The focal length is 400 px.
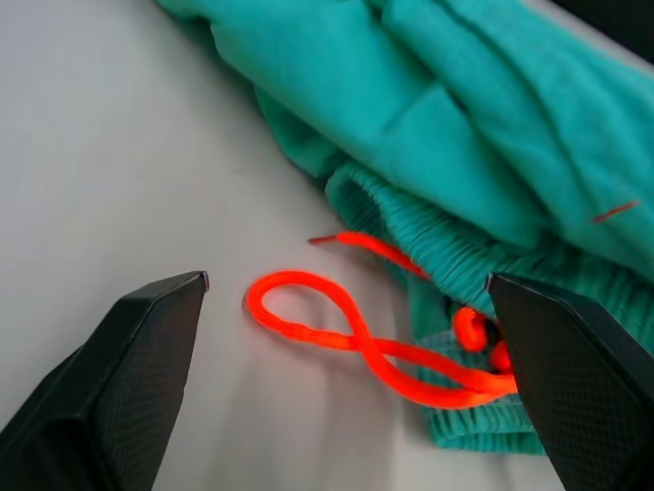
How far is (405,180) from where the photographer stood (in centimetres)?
12.2

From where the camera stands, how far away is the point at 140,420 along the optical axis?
0.066m

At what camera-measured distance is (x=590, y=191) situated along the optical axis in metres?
0.096

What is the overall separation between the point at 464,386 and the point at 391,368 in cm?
2.0

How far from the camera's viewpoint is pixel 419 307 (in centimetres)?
13.8

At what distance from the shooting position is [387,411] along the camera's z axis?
122 millimetres

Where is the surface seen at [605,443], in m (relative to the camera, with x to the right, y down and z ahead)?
(0.043, 0.031, 0.061)

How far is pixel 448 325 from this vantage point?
0.130 m

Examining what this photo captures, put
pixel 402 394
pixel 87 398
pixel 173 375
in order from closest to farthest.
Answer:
pixel 87 398 < pixel 173 375 < pixel 402 394

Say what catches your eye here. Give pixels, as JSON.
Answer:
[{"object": "drawstring", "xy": [346, 327]}]

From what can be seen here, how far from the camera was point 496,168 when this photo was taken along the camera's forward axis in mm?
115

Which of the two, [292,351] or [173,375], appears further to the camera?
[292,351]

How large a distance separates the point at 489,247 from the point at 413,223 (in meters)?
0.025

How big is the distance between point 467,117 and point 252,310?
87mm

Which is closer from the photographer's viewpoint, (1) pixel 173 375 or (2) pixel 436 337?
(1) pixel 173 375

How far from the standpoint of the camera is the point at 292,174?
6.26 inches

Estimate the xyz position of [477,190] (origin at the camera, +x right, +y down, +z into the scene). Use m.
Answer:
(0.044, -0.015, 0.116)

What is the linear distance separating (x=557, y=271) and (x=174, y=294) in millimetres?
104
